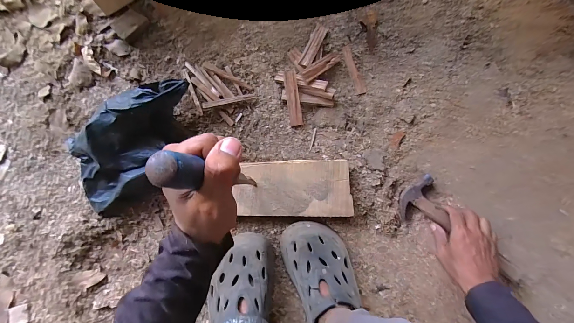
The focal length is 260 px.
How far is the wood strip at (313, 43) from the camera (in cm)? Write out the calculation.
Endpoints: (322, 25), (303, 66)
Real size: about 9.8 cm
Size in the image = sqrt((322 - 303)^2 + (66 - 25)^2) = 45 px
Distance from the camera = focal length * real size / size in the image = 260 * 9.8 / 45 = 56.6 cm
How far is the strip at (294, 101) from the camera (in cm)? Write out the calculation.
Endpoints: (288, 70), (297, 127)
Real size: about 12.2 cm
Size in the image = sqrt((297 - 288)^2 + (127 - 70)^2) = 58 px
Distance from the camera = focal length * real size / size in the image = 260 * 12.2 / 58 = 54.7 cm
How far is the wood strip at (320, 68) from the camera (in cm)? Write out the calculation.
Endpoints: (301, 80), (338, 54)
Real size: about 9.7 cm
Size in the image = sqrt((338 - 301)^2 + (80 - 54)^2) = 45 px
Distance from the camera = focal length * real size / size in the image = 260 * 9.7 / 45 = 56.0 cm
